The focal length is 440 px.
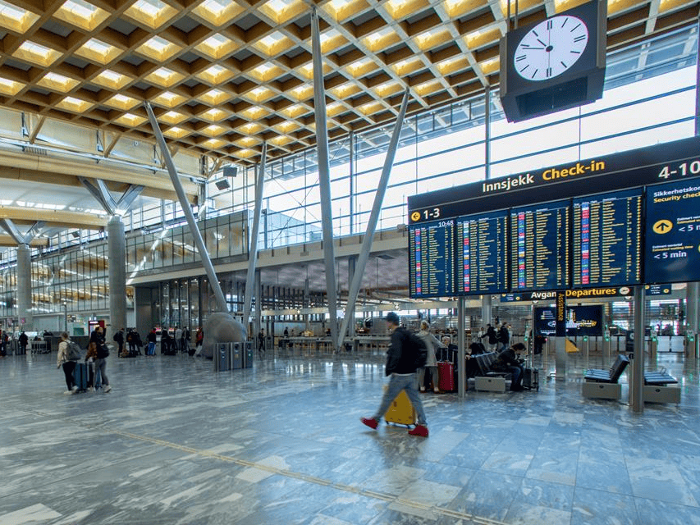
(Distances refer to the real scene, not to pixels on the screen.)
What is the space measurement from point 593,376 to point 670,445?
3574 millimetres

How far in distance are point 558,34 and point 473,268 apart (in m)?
4.52

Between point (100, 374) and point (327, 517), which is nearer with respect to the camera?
point (327, 517)

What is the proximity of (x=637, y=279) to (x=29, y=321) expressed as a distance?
4843 centimetres

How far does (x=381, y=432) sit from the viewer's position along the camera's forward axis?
627cm

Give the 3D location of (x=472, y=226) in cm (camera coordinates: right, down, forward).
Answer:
(263, -77, 954)

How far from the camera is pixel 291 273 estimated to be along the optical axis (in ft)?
108

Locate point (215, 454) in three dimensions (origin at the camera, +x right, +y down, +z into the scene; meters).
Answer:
(-1.64, 2.33, 5.28)

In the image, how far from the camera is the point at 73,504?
151 inches

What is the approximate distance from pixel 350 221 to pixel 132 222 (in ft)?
87.3

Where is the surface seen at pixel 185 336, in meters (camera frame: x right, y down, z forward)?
(-10.71, 4.84, 28.28)

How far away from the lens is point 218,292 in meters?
25.0

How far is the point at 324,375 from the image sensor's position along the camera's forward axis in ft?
44.8

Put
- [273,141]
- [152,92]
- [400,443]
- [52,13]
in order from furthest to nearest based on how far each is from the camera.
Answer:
[273,141] > [152,92] > [52,13] > [400,443]

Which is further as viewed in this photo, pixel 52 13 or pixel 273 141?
pixel 273 141

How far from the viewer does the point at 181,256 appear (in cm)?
3385

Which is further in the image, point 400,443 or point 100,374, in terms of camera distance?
point 100,374

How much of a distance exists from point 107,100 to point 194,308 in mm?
17657

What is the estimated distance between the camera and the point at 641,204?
7671 mm

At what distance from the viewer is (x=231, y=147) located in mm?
29220

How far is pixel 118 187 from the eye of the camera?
32709 millimetres

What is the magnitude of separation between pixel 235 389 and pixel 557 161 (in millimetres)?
17738

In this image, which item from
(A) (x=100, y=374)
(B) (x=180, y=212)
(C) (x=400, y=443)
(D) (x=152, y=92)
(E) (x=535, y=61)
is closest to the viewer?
(C) (x=400, y=443)
